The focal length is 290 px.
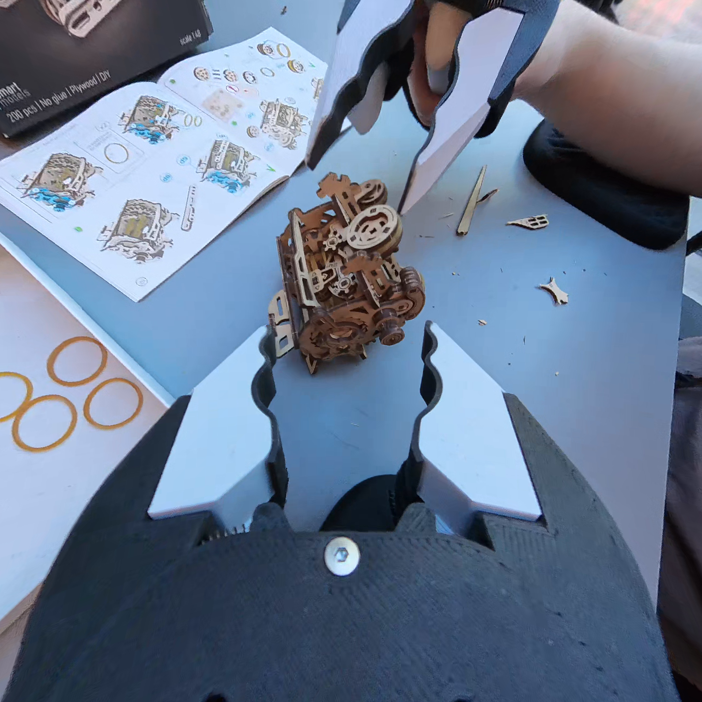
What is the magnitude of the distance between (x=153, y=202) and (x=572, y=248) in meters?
0.361

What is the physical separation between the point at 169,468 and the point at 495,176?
359 mm

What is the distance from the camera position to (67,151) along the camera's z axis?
0.691ft

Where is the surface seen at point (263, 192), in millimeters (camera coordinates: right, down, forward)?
(-68, -123, 228)

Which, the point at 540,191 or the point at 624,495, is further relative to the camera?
the point at 540,191

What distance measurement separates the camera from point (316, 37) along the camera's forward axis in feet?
1.044

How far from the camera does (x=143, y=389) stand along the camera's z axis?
16.8cm

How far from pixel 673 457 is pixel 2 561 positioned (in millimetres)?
457

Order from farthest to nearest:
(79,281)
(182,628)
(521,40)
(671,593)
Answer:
1. (671,593)
2. (79,281)
3. (521,40)
4. (182,628)

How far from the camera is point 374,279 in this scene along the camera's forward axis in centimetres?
14.0

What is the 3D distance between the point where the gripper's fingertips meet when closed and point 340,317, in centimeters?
1.0

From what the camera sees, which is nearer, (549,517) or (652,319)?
(549,517)

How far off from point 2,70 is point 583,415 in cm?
44.9

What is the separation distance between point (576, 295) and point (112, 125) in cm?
40.0

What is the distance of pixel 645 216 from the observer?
0.952 ft

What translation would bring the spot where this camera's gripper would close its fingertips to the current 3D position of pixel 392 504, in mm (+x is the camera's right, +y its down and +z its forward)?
(23, 96, 4)

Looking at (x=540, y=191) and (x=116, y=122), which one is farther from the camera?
(x=540, y=191)

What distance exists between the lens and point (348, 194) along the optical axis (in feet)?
0.503

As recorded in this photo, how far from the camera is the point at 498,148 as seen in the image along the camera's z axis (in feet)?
1.031

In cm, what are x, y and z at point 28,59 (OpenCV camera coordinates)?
(-20.7, -18.7, 18.9)

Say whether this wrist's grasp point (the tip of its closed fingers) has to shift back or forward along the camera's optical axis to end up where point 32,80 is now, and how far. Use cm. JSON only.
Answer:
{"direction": "forward", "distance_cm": 4.1}

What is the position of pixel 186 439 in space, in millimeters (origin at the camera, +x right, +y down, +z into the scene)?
(-43, 23, 76)

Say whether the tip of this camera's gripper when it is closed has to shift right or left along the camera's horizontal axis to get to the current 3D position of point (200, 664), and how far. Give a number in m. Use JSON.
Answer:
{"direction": "left", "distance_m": 0.020}

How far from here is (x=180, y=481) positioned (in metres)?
0.066

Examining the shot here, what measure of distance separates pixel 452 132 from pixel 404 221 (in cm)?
10.3

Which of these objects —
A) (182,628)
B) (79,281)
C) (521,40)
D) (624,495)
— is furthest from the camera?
(624,495)

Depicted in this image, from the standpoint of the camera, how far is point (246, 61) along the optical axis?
28.0 centimetres
